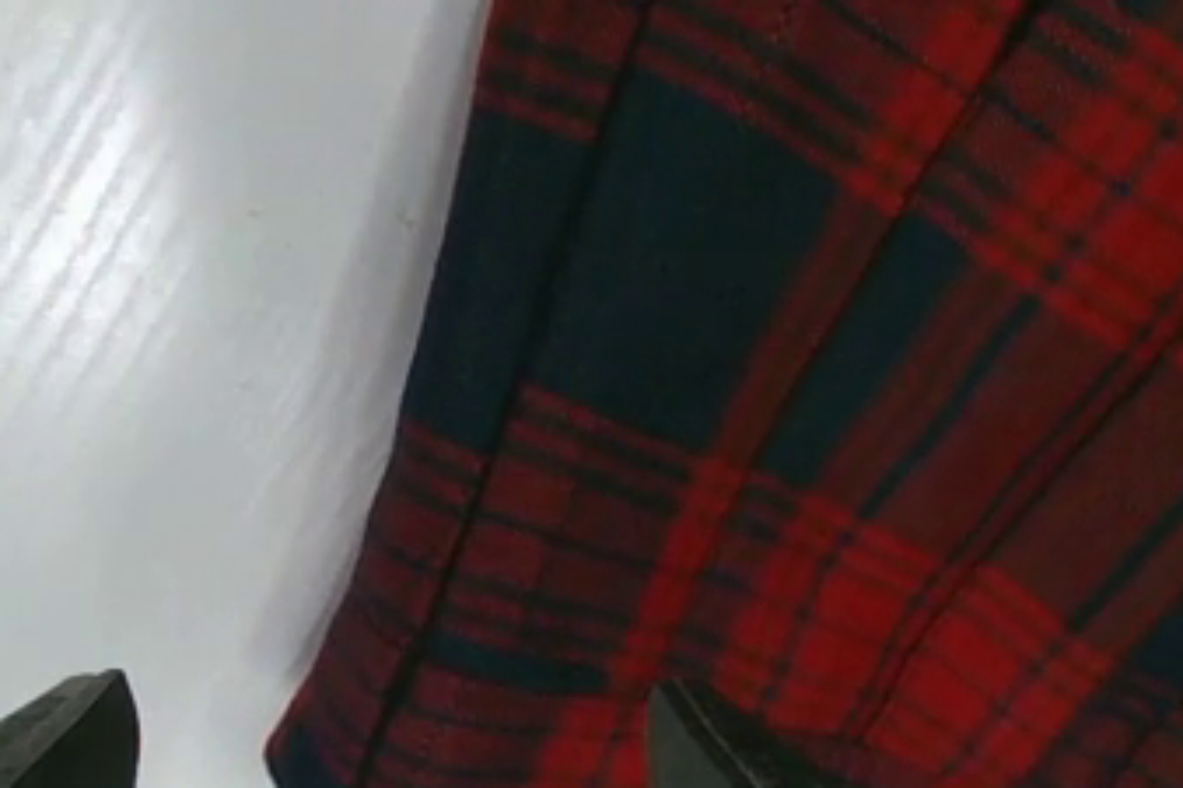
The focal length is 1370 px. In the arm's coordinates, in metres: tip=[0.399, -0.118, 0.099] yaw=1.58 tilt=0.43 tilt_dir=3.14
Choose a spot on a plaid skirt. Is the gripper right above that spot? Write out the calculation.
Plaid skirt: pixel (985, 341)
Going straight down, the gripper lands at: (398, 502)
Gap right in the image ≈ 0.088 m
Gap up in the image ≈ 0.017 m
Image right, in the arm's axes = (cos(yaw), sin(yaw)) = (cos(1.58), sin(1.58)) = (-0.009, 1.000)
Image up, in the arm's axes = (-sin(yaw), cos(yaw)) = (-1.000, -0.009)
Move = gap right * image right + gap up * image up = 0.088 * (-0.009, 1.000) + 0.017 * (-1.000, -0.009) = (-0.018, 0.088) m
Goal = tip + move = (0.399, -0.118) + (-0.018, 0.088) = (0.381, -0.030) m
Length of the move = sqrt((-0.018)^2 + 0.088^2) = 0.090 m
Lined up (within 0.02 m)? 0.090 >= 0.02, so no
